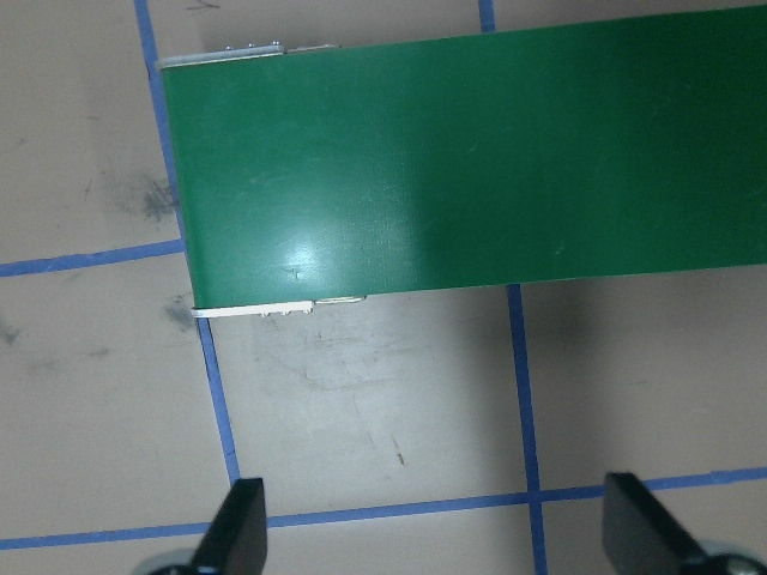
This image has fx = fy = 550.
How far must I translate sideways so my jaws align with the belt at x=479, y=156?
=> I'd say 0.045 metres to the right.
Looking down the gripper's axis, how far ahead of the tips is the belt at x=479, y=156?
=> Looks like 0.192 metres.
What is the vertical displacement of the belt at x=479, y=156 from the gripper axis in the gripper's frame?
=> You need 0.120 metres up.
